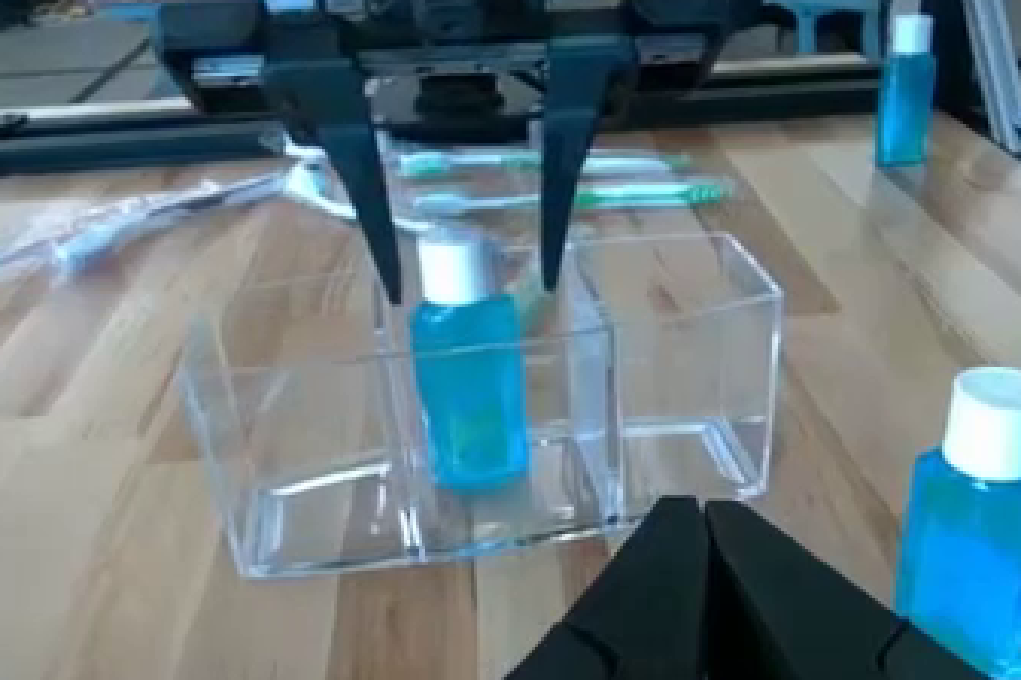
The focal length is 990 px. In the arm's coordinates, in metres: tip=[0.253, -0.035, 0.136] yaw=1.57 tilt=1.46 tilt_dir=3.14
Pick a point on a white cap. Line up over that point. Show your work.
White cap: at (1001, 399)
Where the gripper would land: below the picture
Offset right in the picture ~ 0.088 m
Offset up in the picture ~ 0.130 m
Picture right, in the arm's axes = (cos(yaw), sin(yaw)) = (cos(1.57), sin(1.57)) = (0.001, 1.000)
Picture up, in the arm's axes = (-sin(yaw), cos(yaw)) = (-1.000, 0.001)
Move = offset right * picture right + offset up * picture up = 0.088 * (0.001, 1.000) + 0.130 * (-1.000, 0.001) = (-0.130, 0.088) m
Target = tip + move = (0.253, -0.035) + (-0.130, 0.088) = (0.123, 0.053) m
Distance to move = sqrt((-0.130)**2 + 0.088**2) = 0.157 m
Lined up to begin with (within 0.02 m)? 0.157 >= 0.02, so no
